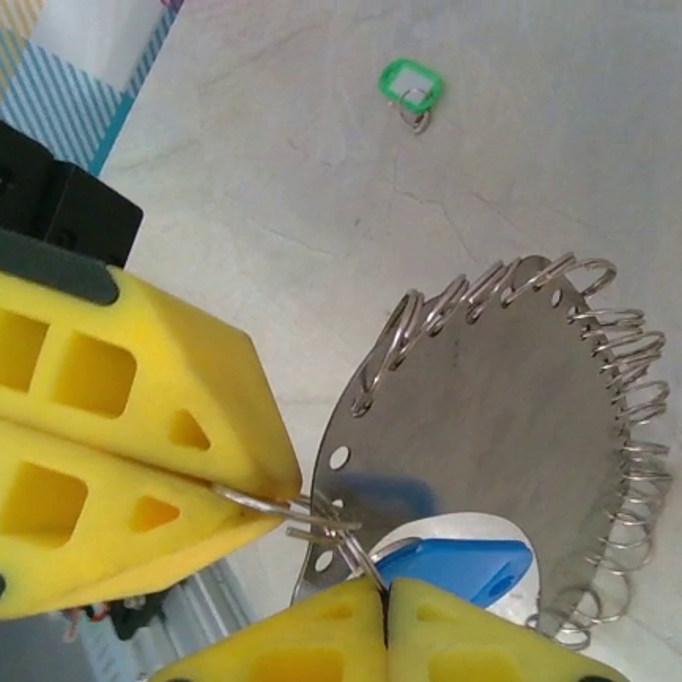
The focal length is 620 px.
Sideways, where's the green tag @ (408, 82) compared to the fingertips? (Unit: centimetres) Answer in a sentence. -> The lateral move that lines the hand up with the green tag @ (408, 82) is 1.5 cm right.
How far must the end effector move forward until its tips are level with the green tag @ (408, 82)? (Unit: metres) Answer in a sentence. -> To be level with the green tag @ (408, 82), the gripper must still advance 0.299 m.
